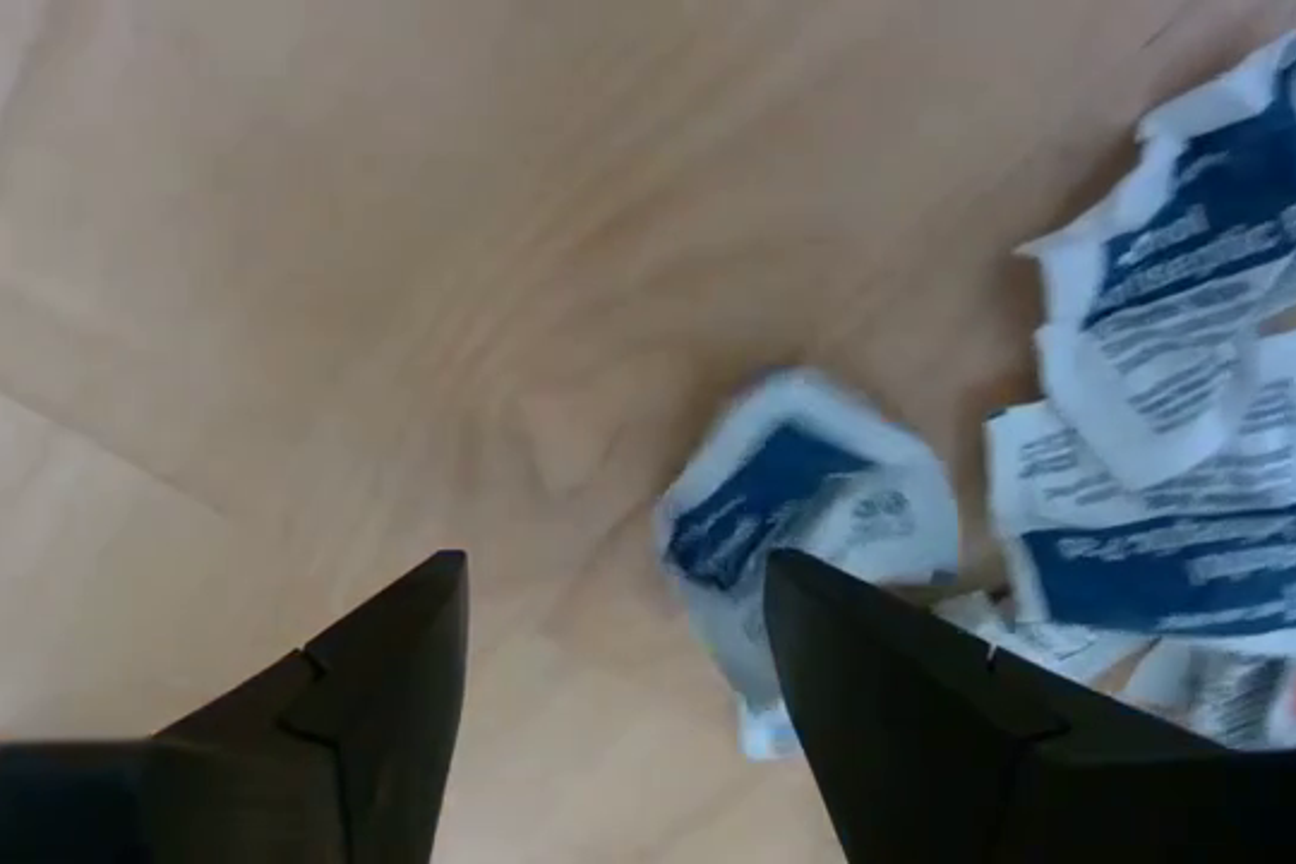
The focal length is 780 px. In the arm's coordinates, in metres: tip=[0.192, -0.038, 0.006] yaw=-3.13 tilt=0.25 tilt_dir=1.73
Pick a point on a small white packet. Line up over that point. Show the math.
Small white packet: pixel (1167, 560)
Spot straight below the gripper: (605, 523)
Gap right in the image ≈ 0.078 m
Gap up in the image ≈ 0.002 m
Image right, in the arm's axes = (cos(yaw), sin(yaw)) = (cos(-3.13), sin(-3.13)) = (-1.000, -0.012)
Image up, in the arm's axes = (-sin(yaw), cos(yaw)) = (0.012, -1.000)
Move = gap right * image right + gap up * image up = 0.078 * (-1.000, -0.012) + 0.002 * (0.012, -1.000) = (-0.078, -0.003) m
Target = tip + move = (0.192, -0.038) + (-0.078, -0.003) = (0.114, -0.041) m
Length of the move = sqrt((-0.078)^2 + (-0.003)^2) = 0.078 m
Already lined up (within 0.02 m)? 0.078 >= 0.02, so no
